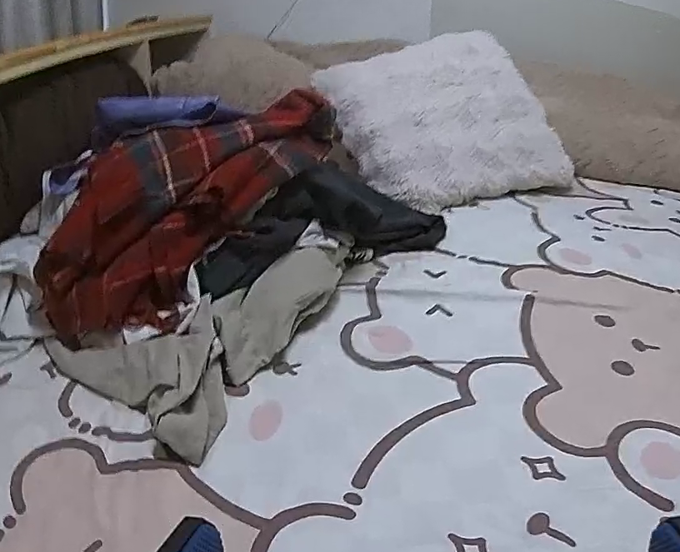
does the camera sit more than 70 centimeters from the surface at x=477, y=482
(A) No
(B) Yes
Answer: A
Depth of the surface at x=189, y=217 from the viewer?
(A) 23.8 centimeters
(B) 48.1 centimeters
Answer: B
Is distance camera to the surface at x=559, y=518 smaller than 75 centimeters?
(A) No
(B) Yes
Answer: B
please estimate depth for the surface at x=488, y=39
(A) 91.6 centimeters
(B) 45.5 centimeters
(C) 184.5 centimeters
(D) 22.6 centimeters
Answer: A
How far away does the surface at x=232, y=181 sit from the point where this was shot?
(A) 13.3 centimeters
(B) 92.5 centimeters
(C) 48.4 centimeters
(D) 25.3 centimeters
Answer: C
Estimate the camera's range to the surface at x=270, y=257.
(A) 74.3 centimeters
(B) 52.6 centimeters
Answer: B
